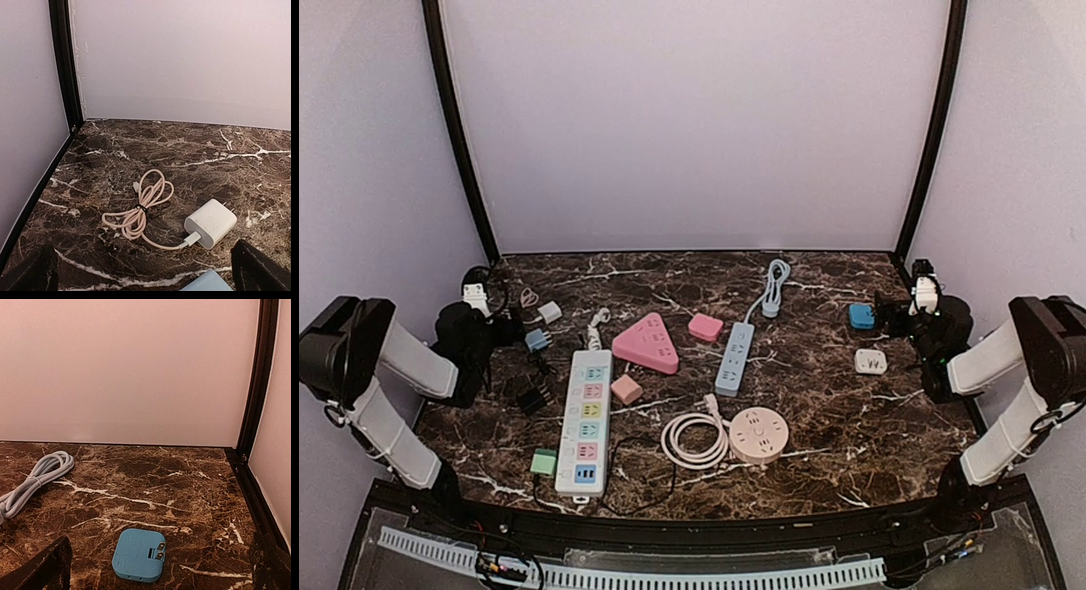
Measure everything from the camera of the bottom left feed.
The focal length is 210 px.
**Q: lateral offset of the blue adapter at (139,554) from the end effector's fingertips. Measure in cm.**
2.4cm to the left

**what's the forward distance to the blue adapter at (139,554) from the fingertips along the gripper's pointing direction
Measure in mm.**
About 77mm

